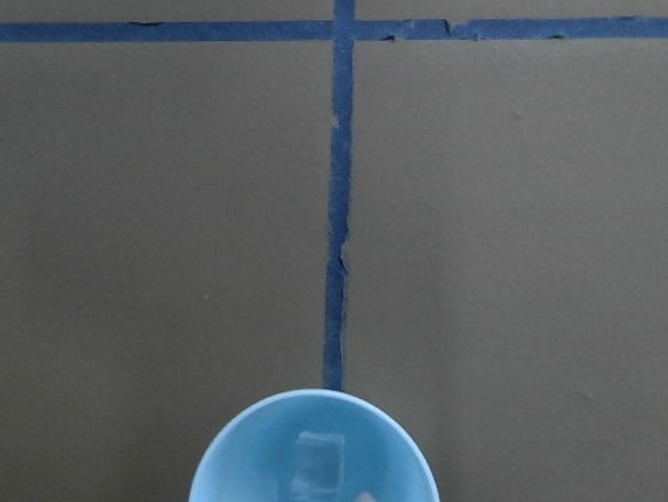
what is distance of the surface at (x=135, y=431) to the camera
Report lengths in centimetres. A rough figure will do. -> Approximately 28 centimetres
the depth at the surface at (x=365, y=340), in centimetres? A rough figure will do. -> Approximately 28 centimetres
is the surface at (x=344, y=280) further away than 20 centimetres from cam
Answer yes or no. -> Yes
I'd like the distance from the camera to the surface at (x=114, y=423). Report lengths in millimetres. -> Approximately 283 millimetres
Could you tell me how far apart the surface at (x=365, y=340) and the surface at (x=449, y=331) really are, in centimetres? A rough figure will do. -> Approximately 4 centimetres
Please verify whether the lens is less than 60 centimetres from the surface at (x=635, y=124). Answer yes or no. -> Yes
